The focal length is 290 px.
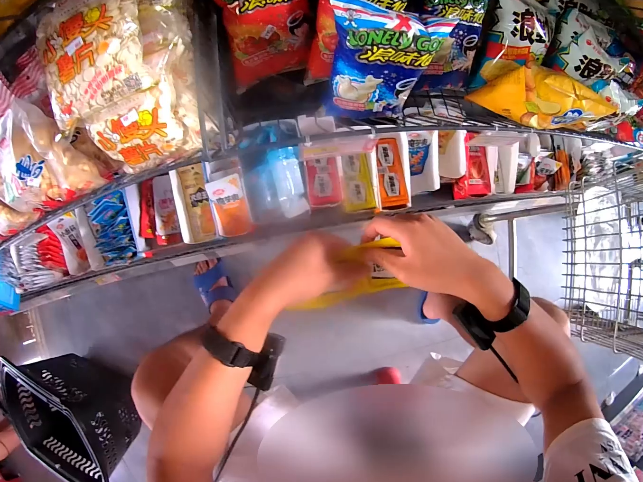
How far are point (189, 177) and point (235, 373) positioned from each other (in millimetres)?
463

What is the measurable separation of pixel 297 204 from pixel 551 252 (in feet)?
3.08

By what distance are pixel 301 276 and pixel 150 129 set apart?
23.9 centimetres

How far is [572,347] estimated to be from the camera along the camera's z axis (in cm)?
24.3

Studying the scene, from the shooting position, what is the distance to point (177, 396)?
24.7 centimetres

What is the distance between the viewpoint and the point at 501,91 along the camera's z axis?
0.36 m

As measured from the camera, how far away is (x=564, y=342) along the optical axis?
9.84 inches

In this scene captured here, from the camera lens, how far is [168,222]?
59.2cm

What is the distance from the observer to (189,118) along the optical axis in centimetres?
33.5

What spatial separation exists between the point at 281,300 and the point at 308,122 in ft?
1.29

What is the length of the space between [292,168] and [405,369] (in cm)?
63.7

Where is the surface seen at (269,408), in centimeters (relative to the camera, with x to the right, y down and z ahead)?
(-8.6, 26.3, 40.4)

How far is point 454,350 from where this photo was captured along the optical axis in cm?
77.8

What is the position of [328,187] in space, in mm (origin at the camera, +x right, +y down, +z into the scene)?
(15, -112, 612)

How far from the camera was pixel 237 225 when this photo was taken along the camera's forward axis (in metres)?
0.61

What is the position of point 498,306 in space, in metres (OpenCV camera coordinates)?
(0.193, 0.069, 0.271)

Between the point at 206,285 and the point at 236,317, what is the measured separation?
0.56 m

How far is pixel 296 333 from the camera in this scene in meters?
0.78
